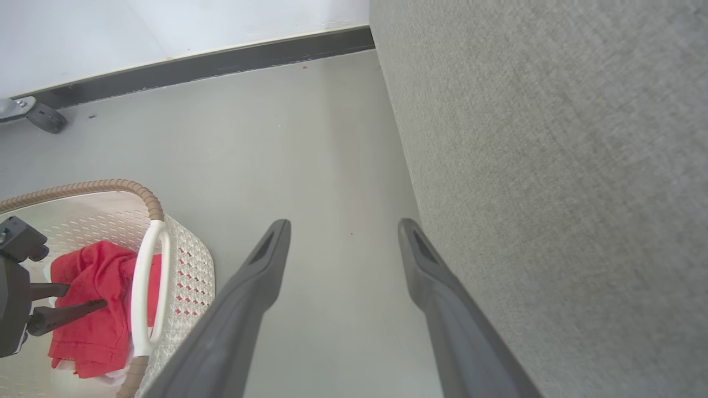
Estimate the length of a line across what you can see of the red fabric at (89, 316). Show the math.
Real size ≈ 16.5 cm
Opposite edges: (84, 377), (95, 243)
Apparent size = sqrt((95 - 84)^2 + (377 - 243)^2) = 134 px
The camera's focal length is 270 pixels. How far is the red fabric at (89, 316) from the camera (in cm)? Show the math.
Depth = focal length * real size / apparent size = 270 * 16.5 / 134 = 33.2 cm
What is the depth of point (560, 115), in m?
0.097
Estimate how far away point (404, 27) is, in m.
0.244
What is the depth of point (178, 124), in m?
0.510
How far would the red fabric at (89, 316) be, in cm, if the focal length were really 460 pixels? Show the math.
Depth = focal length * real size / apparent size = 460 * 16.5 / 134 = 56.6 cm
